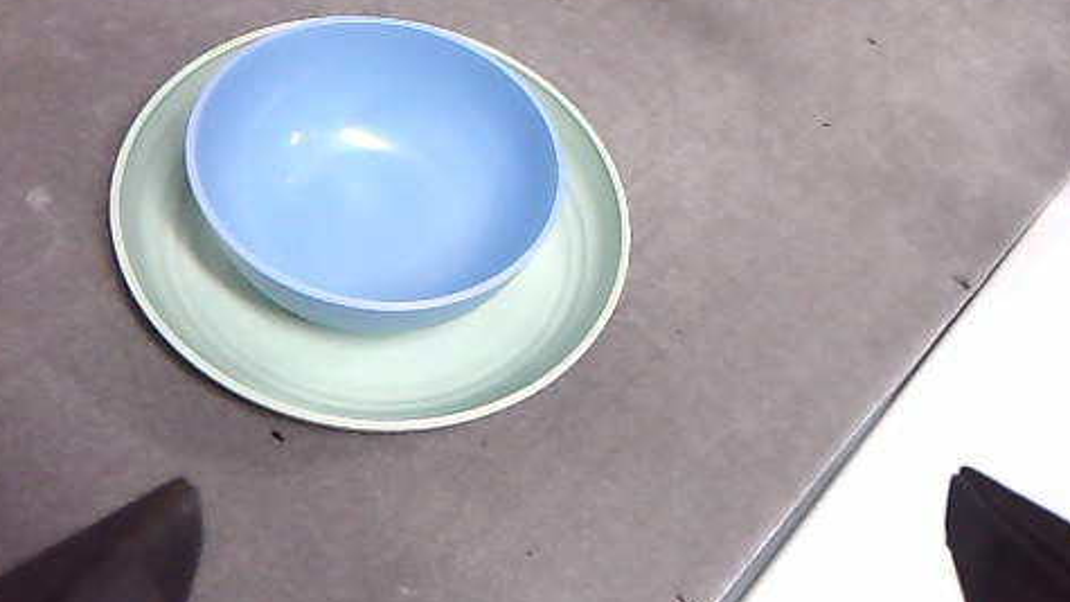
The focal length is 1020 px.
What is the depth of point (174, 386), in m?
0.37
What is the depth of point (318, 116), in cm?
42.8
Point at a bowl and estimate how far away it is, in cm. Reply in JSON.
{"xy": [372, 163], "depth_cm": 44.1}
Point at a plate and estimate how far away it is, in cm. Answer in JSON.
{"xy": [462, 368], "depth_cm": 39.7}
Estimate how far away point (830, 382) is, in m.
0.44
